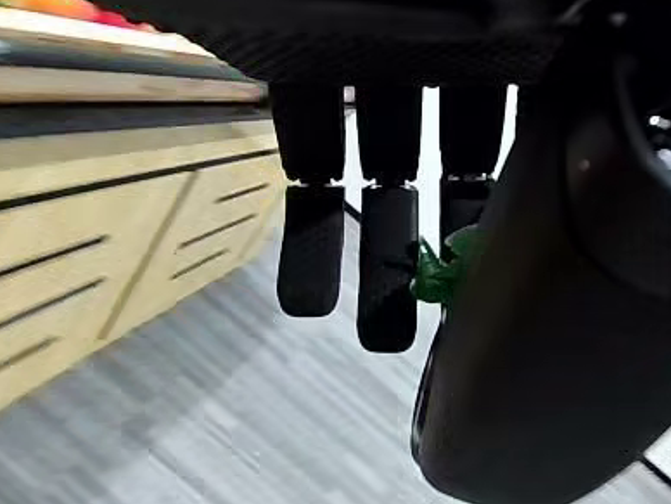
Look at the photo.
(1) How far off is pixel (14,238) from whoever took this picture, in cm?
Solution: 55.5 cm.
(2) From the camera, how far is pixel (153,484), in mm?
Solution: Roughly 937 mm from the viewpoint.
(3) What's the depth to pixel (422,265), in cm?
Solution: Close to 13.1 cm.
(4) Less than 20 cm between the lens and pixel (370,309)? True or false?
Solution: True.
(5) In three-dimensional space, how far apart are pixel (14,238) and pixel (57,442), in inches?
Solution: Best guess: 18.8 in.
